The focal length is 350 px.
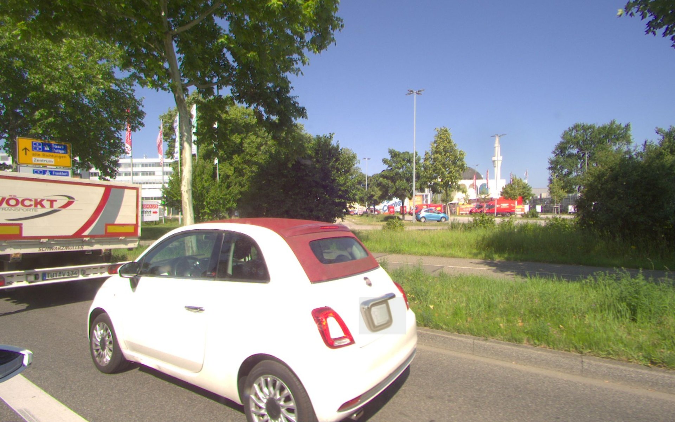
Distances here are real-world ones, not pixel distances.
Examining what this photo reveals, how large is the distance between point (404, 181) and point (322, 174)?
20.9m

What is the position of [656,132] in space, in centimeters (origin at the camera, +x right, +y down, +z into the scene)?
(2422, -624, 2622)

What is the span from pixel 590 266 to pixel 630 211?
2302 mm

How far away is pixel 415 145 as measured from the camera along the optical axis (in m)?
34.0

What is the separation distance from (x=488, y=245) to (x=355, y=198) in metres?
6.77

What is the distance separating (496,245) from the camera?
1224cm

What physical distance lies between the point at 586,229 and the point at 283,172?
38.8 ft

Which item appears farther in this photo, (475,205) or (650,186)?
(475,205)

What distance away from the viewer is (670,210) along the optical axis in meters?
10.1

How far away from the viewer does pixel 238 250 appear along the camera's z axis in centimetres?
274

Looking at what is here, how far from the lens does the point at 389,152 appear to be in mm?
37544

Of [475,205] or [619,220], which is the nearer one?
[619,220]

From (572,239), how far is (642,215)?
193 centimetres

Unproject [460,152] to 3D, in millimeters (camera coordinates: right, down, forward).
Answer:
(7527, -3831, 21277)

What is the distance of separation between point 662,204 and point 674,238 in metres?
0.99

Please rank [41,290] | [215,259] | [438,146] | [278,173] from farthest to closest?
1. [438,146]
2. [278,173]
3. [41,290]
4. [215,259]

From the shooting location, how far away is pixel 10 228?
5357 millimetres

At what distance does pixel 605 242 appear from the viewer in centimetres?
1078

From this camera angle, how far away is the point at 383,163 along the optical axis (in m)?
38.3

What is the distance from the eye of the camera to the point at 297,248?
2508 millimetres

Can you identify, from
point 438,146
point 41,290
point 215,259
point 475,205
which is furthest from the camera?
point 475,205

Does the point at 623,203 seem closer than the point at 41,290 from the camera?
No

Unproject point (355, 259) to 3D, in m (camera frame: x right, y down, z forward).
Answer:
(0.15, 0.34, 2.95)
